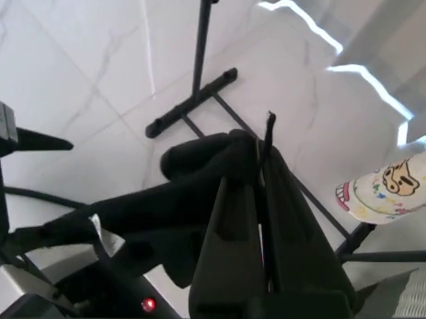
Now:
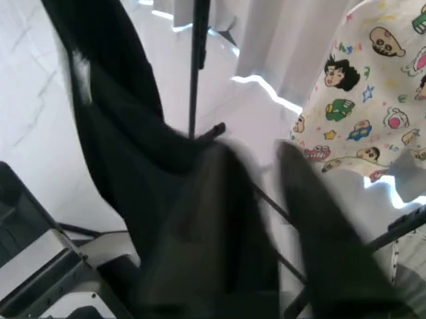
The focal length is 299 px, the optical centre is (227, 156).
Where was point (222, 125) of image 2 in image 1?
[233, 71]
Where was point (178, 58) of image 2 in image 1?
out of view
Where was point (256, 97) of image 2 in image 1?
[276, 36]
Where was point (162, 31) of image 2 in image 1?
out of view
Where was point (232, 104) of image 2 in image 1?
[246, 43]
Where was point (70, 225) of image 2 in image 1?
[50, 194]
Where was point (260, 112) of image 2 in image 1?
[281, 56]
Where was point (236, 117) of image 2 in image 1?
[250, 61]
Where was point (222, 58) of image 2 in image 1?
out of view
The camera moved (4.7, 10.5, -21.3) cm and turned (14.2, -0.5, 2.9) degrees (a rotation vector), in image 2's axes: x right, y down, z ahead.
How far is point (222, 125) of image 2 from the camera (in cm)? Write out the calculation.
Match in image 1: (233, 71)
Lens distortion: small
Corrected for the turn = (233, 71) rotated by (-14.2, 0.5, -2.9) degrees = (233, 147)
Parallax in y = 147 - 125 = 22 px
Pixels from centre = 147 - 156 = -9 px
Depth = (focal length * move down - pixels from centre * move ahead) / parallax = (299 * 10.5 - (-9) * (-21.3)) / 22 = (3139.5 - 191.7) / 22 = 2947.8 / 22 = 134.0 cm
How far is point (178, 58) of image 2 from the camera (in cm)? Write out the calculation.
Match in image 1: out of view, so can't triangulate
Depth ~ 154.8 cm
